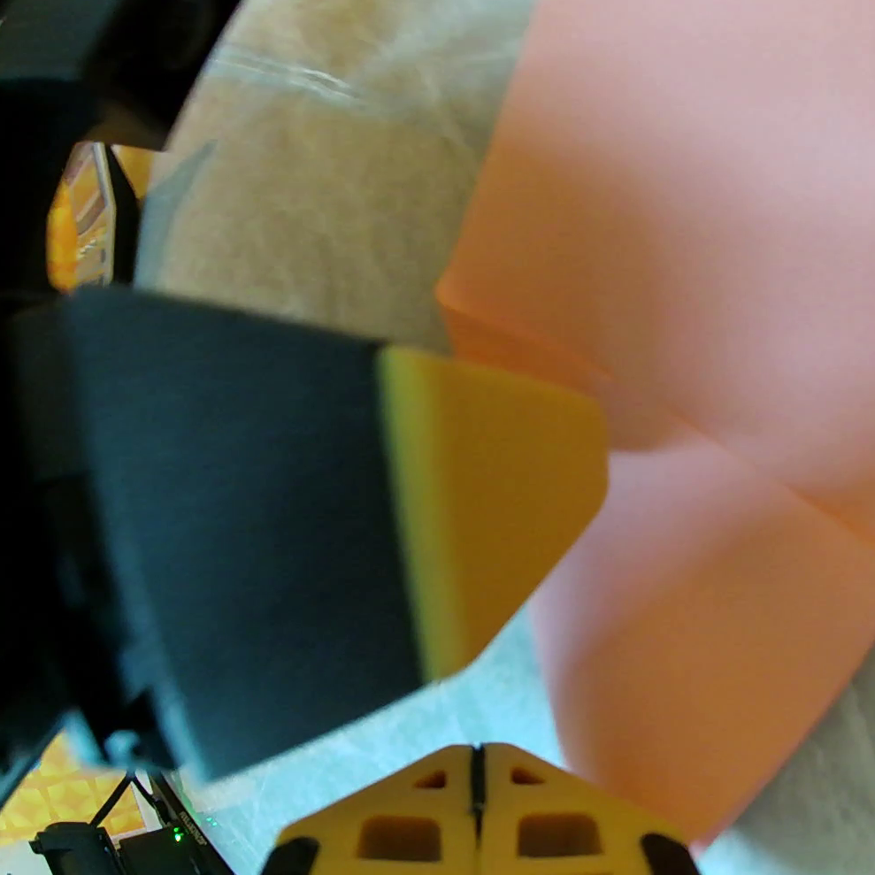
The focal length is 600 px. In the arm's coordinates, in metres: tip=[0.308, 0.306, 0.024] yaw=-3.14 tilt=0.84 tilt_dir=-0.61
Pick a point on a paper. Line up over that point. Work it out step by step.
Paper: at (733, 278)
Spot straight below the gripper: (560, 707)
Offset right in the image ≈ 0.034 m
Offset up in the image ≈ 0.076 m
Image right, in the arm's axes = (cos(yaw), sin(yaw)) = (cos(-3.14), sin(-3.14)) = (-1.000, -0.002)
Image up, in the arm's axes = (-sin(yaw), cos(yaw)) = (0.002, -1.000)
Move = offset right × image right + offset up × image up = 0.034 × (-1.000, -0.002) + 0.076 × (0.002, -1.000) = (-0.034, -0.076) m
Goal = tip + move = (0.308, 0.306) + (-0.034, -0.076) = (0.274, 0.230) m
Distance to move = √((-0.034)² + (-0.076)²) = 0.083 m
Already lined up (within 0.02 m)? 0.083 ≥ 0.02, so no
